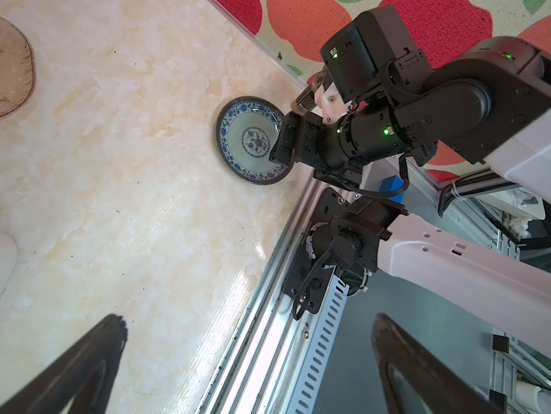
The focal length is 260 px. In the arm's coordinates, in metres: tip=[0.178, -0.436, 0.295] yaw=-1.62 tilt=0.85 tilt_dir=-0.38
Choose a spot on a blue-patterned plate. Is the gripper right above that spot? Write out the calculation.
Blue-patterned plate: at (248, 122)
Where the gripper would land: (169, 288)
Error right in the image ≈ 0.112 m
Error up in the image ≈ 0.254 m
Image right, in the arm's axes = (cos(yaw), sin(yaw)) = (cos(-1.62), sin(-1.62)) = (-0.049, -0.999)
Image up, in the arm's axes = (-sin(yaw), cos(yaw)) = (0.999, -0.049)
Move = error right × image right + error up × image up = 0.112 × (-0.049, -0.999) + 0.254 × (0.999, -0.049) = (0.248, -0.124) m
Target = tip + move = (0.178, -0.436) + (0.248, -0.124) = (0.426, -0.560) m
Length of the move = √(0.248² + (-0.124)²) = 0.277 m
Lined up (within 0.02 m)? 0.277 ≥ 0.02, so no
